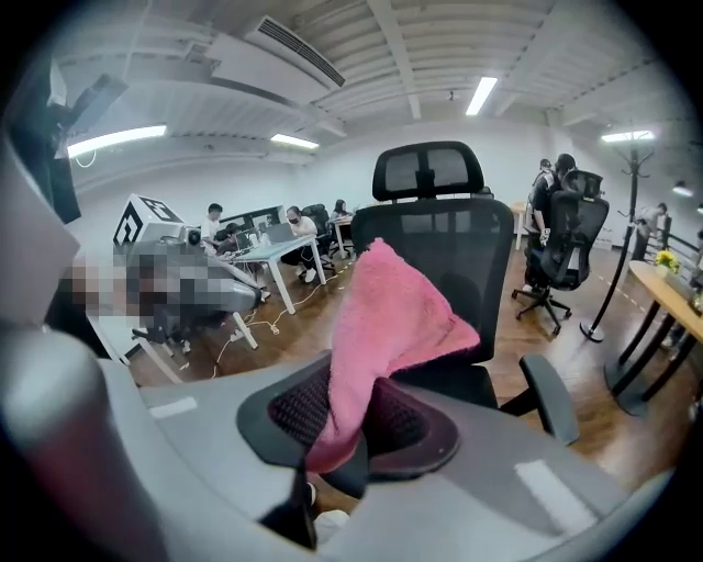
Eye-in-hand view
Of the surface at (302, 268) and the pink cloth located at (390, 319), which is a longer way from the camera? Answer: surface at (302, 268)
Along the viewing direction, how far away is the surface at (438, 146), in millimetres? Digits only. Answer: 368
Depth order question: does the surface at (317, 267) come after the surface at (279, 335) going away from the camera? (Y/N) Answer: Y.
